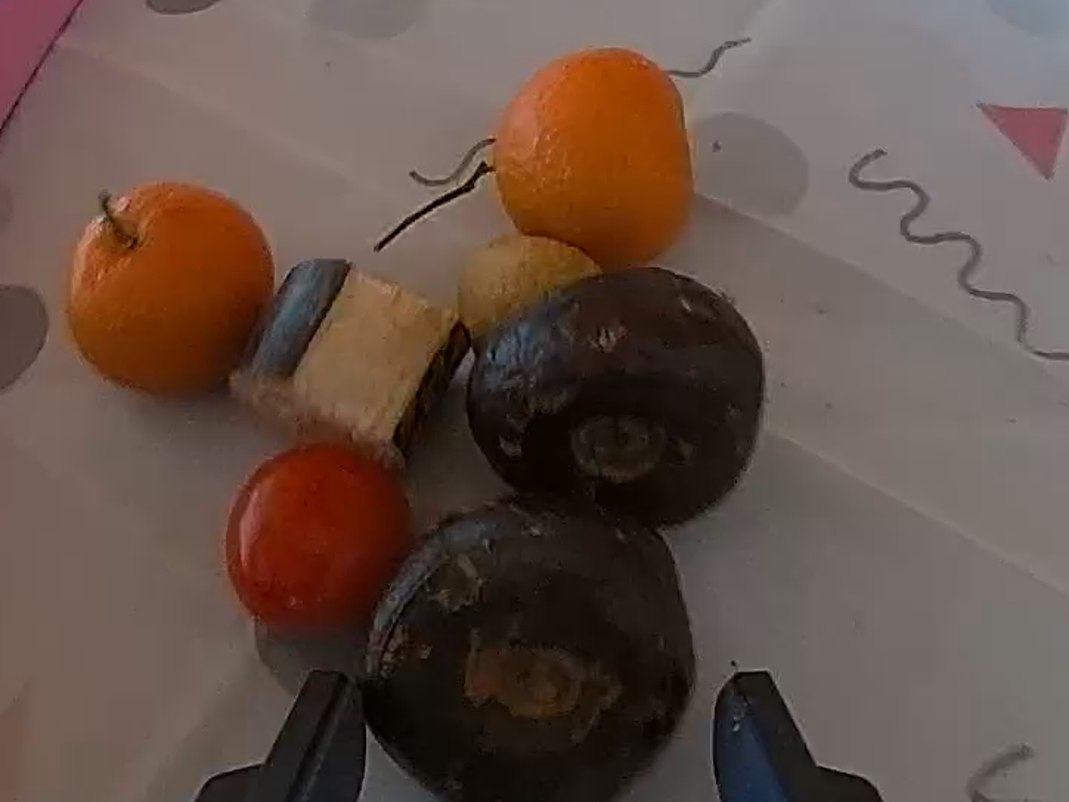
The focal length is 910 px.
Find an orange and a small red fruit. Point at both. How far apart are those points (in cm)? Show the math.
Orange: pixel (174, 276), depth: about 14.1 cm
Small red fruit: pixel (322, 516), depth: about 13.2 cm
Gap across the image: about 4.8 cm
Depth gap = 14.1 - 13.2 = 0.9 cm
Distance = sqrt(gap across the image^2 + depth gap^2) = sqrt(4.8^2 + 0.9^2) = 4.9 cm
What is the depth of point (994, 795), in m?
0.129
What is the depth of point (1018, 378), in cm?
16.1
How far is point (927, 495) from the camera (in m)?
0.152
